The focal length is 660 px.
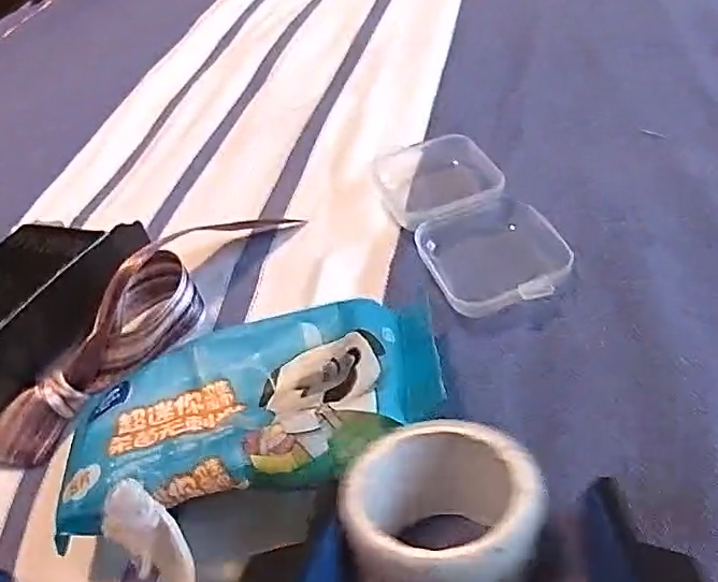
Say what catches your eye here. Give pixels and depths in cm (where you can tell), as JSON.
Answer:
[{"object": "snack packet", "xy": [250, 417], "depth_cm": 13.5}, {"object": "white wad", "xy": [133, 514], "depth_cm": 12.4}, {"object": "black box", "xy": [14, 309], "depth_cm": 18.4}, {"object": "tape roll", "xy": [444, 546]}, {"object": "open clear plastic case", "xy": [476, 234]}]

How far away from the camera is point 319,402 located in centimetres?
13.1

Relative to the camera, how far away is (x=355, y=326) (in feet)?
0.467

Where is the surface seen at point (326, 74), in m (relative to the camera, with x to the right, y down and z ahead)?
(-0.017, -0.102, 0.302)

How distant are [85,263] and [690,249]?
17.9 centimetres

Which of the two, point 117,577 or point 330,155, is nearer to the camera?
point 117,577

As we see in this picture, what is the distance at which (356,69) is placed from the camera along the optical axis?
295 mm

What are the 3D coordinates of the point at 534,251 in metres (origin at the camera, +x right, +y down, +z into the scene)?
(0.047, -0.011, 0.175)

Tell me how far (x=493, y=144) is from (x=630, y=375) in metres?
0.108

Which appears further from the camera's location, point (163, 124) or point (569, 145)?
point (163, 124)

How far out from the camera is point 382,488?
0.118m

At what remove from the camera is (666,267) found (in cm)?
15.7

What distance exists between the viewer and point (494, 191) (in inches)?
7.75

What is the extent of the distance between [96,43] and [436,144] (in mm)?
403

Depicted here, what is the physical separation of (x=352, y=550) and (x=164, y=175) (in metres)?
0.209

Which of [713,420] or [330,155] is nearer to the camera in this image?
[713,420]

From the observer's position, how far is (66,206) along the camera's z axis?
0.289 meters

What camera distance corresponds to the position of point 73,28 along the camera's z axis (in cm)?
58.4
